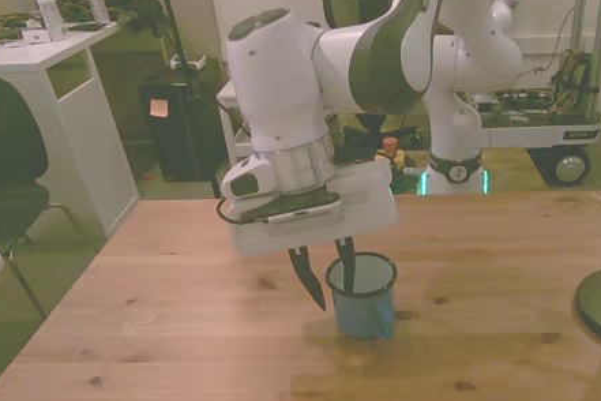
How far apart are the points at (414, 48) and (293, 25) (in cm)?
12.6
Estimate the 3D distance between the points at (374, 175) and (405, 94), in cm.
9.9
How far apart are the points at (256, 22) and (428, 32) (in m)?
0.19
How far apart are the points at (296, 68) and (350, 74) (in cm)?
5.7
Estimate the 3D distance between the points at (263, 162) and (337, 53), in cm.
14.1
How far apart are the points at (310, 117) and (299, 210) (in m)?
0.11
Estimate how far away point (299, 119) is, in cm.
56.2
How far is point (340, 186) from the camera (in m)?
0.61
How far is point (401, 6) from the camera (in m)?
0.57
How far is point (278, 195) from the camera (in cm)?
61.5
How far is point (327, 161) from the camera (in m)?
0.60
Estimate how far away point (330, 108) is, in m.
0.62
